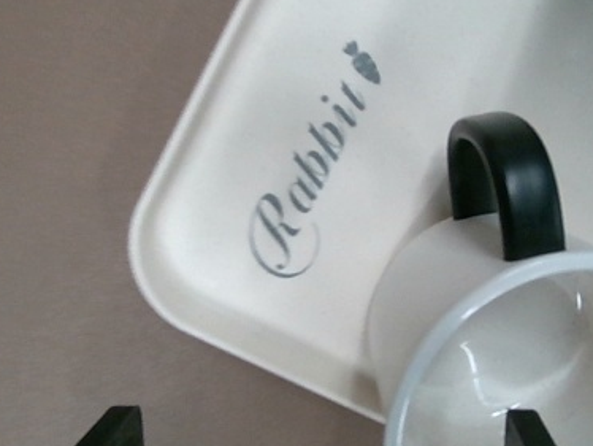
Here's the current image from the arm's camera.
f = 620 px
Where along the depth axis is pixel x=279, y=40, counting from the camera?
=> 8.3in
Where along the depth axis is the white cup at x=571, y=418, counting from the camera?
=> 8.7in
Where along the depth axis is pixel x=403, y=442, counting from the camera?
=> 5.9in
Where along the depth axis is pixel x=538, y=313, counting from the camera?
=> 9.0in
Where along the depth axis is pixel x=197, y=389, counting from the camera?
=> 9.5in
